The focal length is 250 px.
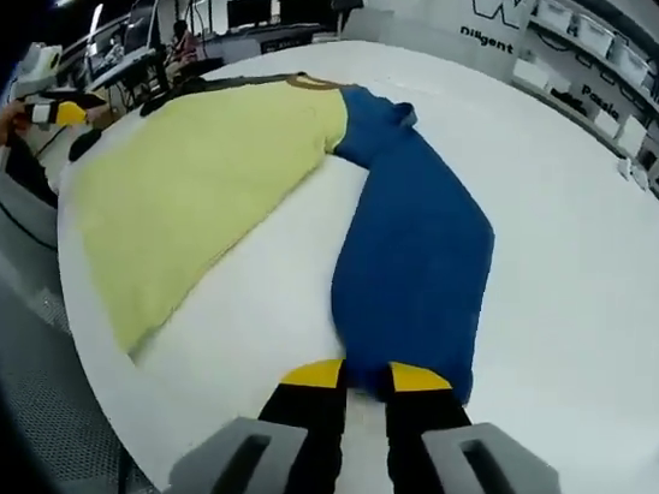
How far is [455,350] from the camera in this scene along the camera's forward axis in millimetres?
111

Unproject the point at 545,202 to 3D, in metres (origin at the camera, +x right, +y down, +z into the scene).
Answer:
(0.236, -0.050, 0.203)

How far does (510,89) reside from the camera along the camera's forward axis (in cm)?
57.1

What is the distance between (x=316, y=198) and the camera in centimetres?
19.4

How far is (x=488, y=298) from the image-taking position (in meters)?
0.14

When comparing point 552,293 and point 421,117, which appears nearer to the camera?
point 552,293

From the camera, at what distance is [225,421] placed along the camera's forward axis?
9.9cm

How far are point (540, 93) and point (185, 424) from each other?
2175mm

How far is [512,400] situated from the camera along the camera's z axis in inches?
3.85

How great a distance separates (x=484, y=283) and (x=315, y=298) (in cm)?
10.7

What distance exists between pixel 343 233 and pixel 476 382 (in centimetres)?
12.8

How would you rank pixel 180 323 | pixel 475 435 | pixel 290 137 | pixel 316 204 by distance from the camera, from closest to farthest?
1. pixel 475 435
2. pixel 180 323
3. pixel 316 204
4. pixel 290 137

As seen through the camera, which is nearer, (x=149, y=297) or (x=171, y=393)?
(x=171, y=393)

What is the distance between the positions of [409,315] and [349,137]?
0.19 meters

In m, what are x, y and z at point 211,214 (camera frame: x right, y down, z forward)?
(-0.093, -0.025, 0.182)

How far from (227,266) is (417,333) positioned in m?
0.12

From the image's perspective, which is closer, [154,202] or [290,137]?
[154,202]

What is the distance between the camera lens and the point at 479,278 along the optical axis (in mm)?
141

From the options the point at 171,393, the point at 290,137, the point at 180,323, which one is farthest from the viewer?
the point at 290,137

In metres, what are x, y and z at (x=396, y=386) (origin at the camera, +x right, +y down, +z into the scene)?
(0.024, 0.053, 0.083)

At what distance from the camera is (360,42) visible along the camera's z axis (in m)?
0.82

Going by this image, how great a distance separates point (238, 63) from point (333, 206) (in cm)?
69.1

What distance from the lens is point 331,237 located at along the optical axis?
0.561 ft
